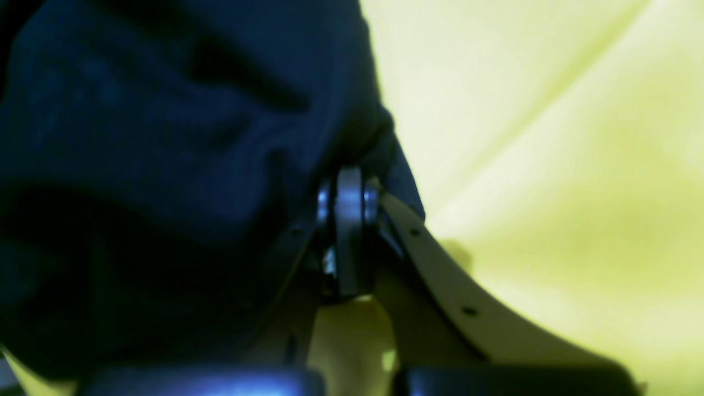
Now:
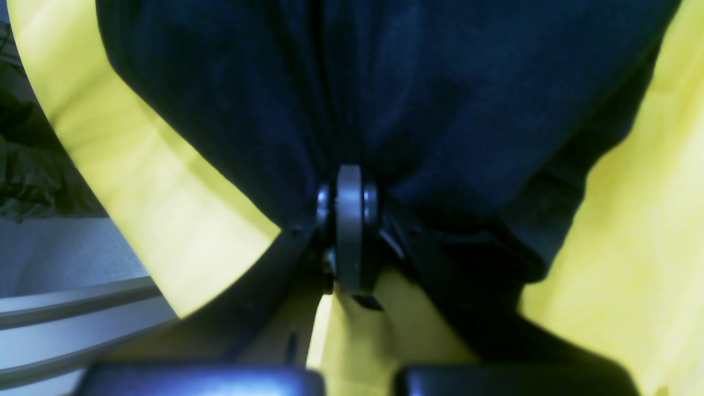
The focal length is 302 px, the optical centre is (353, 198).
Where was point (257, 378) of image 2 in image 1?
on the gripper
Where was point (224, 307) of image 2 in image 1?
on the gripper
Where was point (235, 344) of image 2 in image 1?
on the gripper
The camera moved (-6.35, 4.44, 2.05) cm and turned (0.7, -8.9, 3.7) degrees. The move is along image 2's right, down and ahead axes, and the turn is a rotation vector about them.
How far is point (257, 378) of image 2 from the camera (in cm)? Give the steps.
Same point in image 1: it moves with the camera, so can't triangulate
Depth by eye ≈ 3.5 cm
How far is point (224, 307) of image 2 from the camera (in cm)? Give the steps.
Same point in image 1: it moves with the camera, so can't triangulate
Depth by eye ≈ 5.7 cm
